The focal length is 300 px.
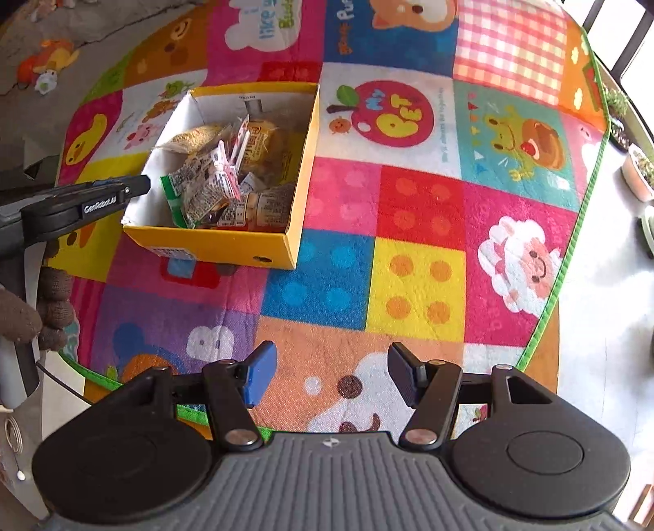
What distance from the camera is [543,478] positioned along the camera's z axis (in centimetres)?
3.7

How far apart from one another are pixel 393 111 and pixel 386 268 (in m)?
0.224

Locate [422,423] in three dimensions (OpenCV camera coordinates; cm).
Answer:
(2.0, 3.4, 6.2)

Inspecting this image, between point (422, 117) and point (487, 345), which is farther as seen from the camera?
point (422, 117)

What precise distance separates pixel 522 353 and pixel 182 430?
316mm

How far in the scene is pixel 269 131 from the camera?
286 millimetres

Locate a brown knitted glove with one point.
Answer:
[25, 315]

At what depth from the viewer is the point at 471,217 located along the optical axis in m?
0.311

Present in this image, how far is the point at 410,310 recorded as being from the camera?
28.2cm

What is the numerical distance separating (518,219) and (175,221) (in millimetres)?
371

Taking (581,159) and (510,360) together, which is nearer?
(510,360)

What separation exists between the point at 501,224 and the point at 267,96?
302 mm

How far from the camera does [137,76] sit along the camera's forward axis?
38.2 centimetres

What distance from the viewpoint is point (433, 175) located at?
12.91 inches

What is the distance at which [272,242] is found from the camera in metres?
0.230

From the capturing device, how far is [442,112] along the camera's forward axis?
1.174 feet

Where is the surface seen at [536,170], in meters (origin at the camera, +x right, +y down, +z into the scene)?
(0.279, -0.147, 0.334)

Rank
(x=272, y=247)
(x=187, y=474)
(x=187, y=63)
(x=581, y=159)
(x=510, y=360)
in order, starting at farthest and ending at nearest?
1. (x=187, y=63)
2. (x=581, y=159)
3. (x=510, y=360)
4. (x=272, y=247)
5. (x=187, y=474)
